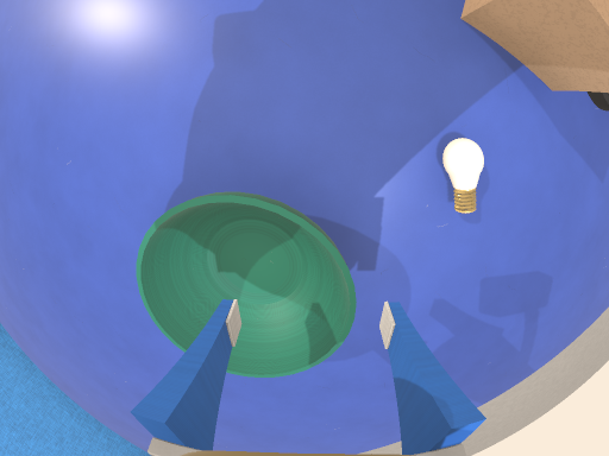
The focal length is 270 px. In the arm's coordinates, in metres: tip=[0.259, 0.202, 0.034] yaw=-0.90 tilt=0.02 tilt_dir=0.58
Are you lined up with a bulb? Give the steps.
Bulb: pixel (464, 171)
Where the gripper would land: (311, 265)
Error right in the image ≈ 0.078 m
Error up in the image ≈ 0.062 m
Image right, in the arm's axes = (cos(yaw), sin(yaw)) = (cos(-0.90), sin(-0.90)) = (0.622, -0.783)
Image up, in the arm's axes = (-sin(yaw), cos(yaw)) = (0.783, 0.622)
Move = error right · image right + error up · image up = 0.078 · (0.622, -0.783) + 0.062 · (0.783, 0.622) = (0.097, -0.023) m
Goal = tip + move = (0.259, 0.202) + (0.097, -0.023) = (0.356, 0.179) m
Length of the move = √(0.097² + (-0.023)²) = 0.100 m
Lined up (within 0.02 m)? 0.100 ≥ 0.02, so no
